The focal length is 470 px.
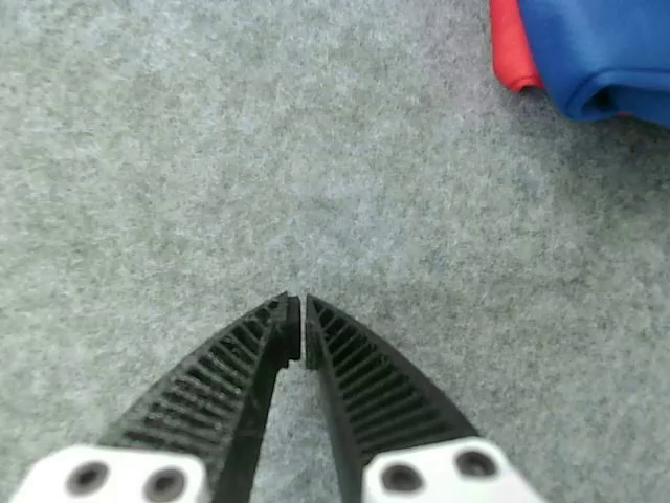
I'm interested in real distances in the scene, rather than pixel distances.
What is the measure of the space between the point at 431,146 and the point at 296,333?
2.60 inches

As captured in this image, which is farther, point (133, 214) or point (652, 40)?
point (133, 214)

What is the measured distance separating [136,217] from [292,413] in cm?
7.0

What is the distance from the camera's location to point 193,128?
136 mm

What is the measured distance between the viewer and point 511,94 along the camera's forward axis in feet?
0.46

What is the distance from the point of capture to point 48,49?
13.7cm

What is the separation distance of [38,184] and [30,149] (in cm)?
1.0

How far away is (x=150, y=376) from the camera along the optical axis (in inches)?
5.23

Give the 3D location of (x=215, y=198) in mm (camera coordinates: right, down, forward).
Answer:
(-32, -14, 135)

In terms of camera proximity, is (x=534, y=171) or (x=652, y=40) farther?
(x=534, y=171)

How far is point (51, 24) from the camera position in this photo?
5.40 inches

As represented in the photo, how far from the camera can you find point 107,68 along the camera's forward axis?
5.38 inches

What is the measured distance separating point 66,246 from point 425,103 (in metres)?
0.11

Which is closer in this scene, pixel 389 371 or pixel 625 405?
pixel 389 371

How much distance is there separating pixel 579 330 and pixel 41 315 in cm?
15.2

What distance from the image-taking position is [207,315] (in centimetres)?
13.4

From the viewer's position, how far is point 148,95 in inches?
5.37

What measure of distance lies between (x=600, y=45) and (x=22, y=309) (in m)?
0.16

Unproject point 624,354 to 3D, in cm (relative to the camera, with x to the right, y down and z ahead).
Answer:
(8.4, 3.1, 13.6)

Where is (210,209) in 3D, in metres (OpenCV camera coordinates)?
(-0.034, -0.011, 0.135)

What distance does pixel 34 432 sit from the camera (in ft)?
0.43
